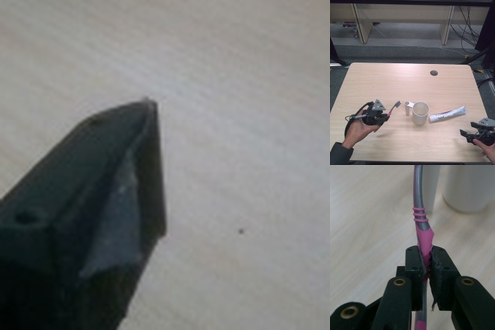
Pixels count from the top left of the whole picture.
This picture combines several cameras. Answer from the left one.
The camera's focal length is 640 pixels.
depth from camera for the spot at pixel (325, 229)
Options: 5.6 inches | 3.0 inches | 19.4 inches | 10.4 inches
5.6 inches
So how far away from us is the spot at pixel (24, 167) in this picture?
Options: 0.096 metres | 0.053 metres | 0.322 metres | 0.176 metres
0.176 metres
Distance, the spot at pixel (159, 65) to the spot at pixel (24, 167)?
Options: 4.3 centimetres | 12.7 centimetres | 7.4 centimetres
4.3 centimetres
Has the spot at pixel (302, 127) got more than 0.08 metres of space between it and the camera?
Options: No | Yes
Yes
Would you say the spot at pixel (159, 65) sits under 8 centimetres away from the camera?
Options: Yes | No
No
